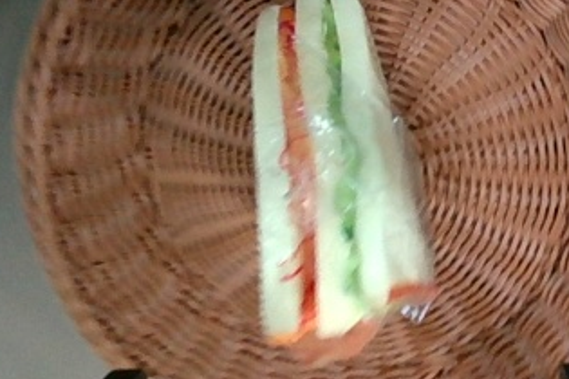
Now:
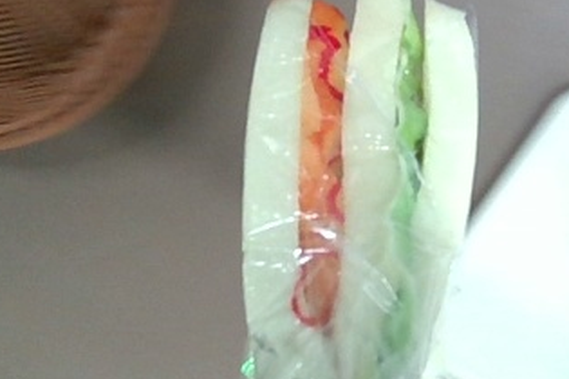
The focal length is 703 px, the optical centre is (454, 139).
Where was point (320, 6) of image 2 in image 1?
moved
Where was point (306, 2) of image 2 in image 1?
moved
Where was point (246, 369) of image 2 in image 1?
moved
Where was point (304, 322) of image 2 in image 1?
moved
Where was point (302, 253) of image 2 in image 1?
moved
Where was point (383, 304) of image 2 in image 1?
moved
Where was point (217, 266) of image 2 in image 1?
out of view
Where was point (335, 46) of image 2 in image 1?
moved
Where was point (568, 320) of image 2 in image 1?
out of view
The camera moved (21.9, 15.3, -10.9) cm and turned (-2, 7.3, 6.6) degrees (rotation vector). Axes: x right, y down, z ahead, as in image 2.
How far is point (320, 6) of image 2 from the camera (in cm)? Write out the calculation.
Match in image 1: it moved, so can't triangulate
Estimated depth ≈ 16.6 cm
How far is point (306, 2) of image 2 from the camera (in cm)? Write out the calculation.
Match in image 1: it moved, so can't triangulate
Estimated depth ≈ 16.7 cm
